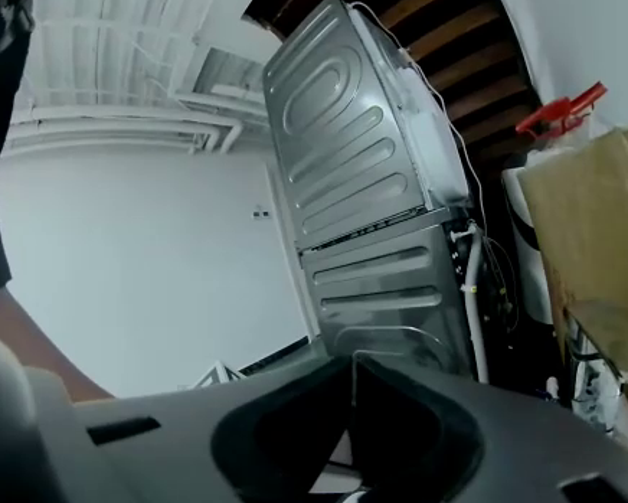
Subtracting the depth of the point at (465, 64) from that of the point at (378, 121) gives -481 millimetres.
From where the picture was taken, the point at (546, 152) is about 219 millimetres away.
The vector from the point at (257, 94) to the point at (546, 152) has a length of 1994 millimetres.
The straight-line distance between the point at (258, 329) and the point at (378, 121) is 2060 millimetres.
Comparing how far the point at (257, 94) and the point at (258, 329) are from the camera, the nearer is the point at (257, 94).
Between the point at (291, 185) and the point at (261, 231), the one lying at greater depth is the point at (261, 231).
